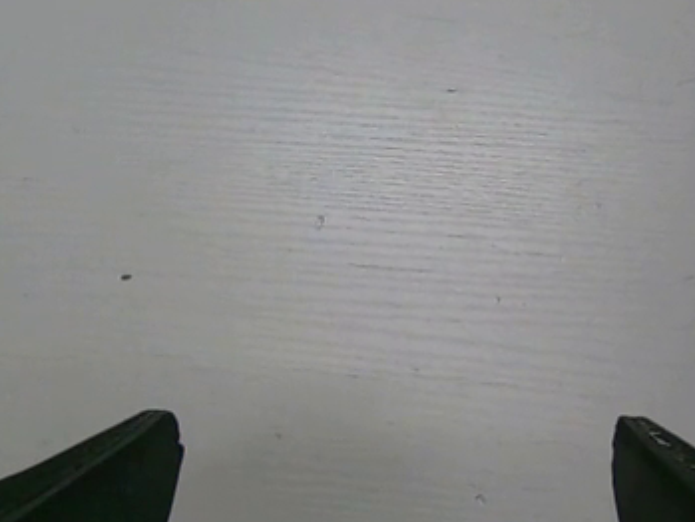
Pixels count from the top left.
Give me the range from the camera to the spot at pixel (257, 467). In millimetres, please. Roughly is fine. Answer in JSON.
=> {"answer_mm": 294}
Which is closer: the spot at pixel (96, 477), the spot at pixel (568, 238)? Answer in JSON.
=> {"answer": "spot at pixel (96, 477)"}
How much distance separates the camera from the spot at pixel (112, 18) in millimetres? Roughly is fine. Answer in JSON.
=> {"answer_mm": 319}
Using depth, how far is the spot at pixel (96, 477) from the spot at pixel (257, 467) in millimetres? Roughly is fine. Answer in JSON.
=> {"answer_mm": 184}
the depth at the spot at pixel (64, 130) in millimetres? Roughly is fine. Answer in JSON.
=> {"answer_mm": 312}
